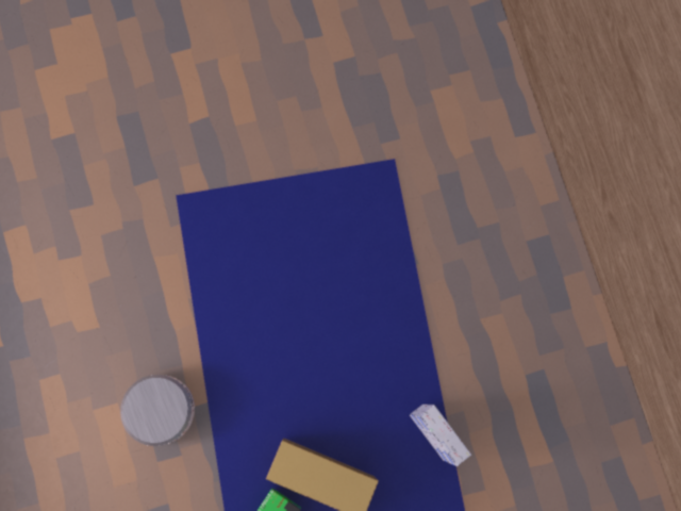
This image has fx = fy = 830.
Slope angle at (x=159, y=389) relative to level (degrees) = 0
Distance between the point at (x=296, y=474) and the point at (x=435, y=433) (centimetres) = 16.9
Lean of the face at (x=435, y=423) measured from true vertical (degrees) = 90
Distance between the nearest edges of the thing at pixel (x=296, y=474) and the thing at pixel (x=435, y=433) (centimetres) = 8.0
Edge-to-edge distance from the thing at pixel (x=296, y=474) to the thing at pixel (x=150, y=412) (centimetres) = 11.2
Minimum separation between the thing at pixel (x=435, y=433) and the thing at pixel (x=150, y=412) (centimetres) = 26.8
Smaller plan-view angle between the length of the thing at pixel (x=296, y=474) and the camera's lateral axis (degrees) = 22
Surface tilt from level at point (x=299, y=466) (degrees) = 0
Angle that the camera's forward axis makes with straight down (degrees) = 10
